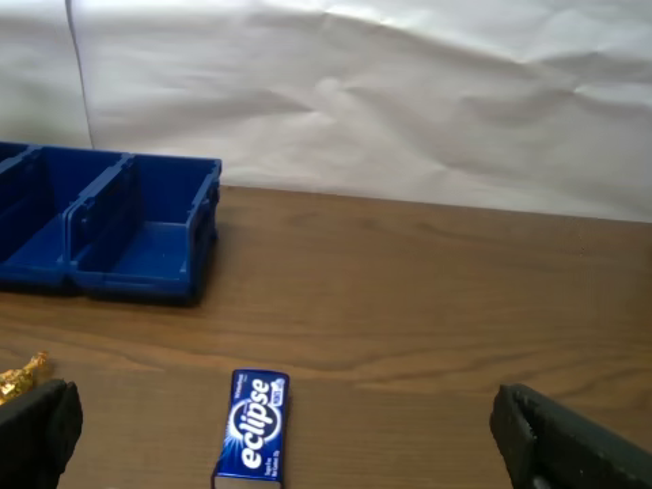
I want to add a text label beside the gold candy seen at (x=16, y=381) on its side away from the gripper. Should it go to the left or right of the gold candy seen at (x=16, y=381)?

left

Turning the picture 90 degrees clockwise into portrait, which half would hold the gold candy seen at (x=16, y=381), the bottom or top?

top

